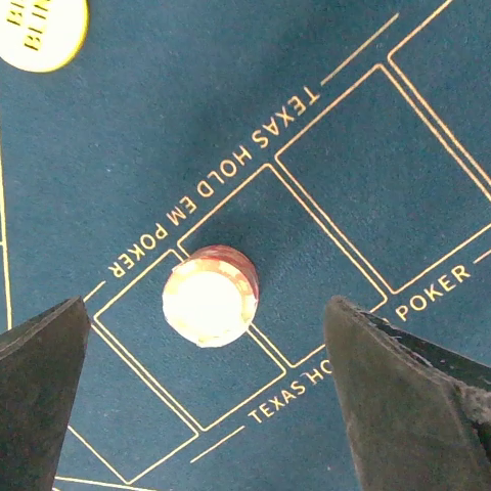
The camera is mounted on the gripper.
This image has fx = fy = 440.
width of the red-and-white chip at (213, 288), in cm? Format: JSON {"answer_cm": 3.9}
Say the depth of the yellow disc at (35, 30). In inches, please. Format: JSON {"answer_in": 7.9}
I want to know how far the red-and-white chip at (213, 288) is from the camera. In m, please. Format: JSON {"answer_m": 0.188}
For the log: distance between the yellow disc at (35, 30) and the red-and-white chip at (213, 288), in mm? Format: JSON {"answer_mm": 144}
